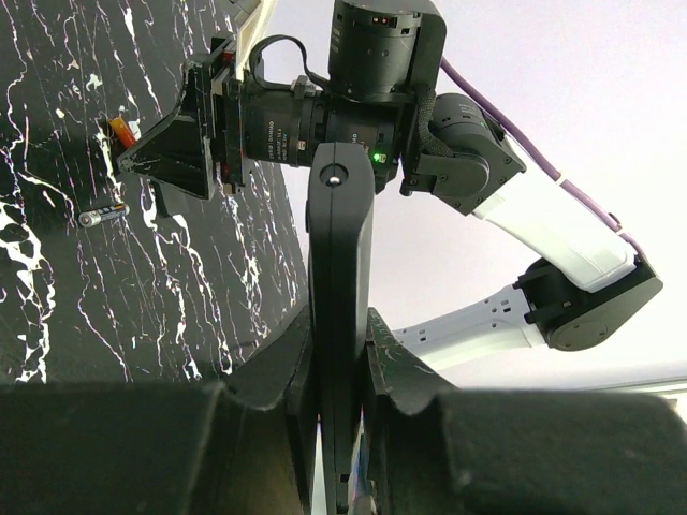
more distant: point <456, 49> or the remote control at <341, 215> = Point <456, 49>
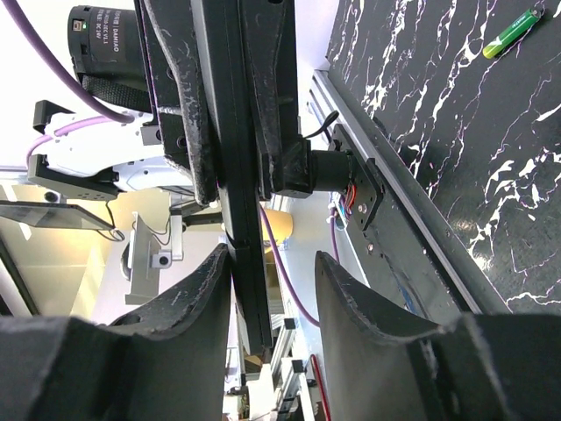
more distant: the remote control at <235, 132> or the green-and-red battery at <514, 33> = The green-and-red battery
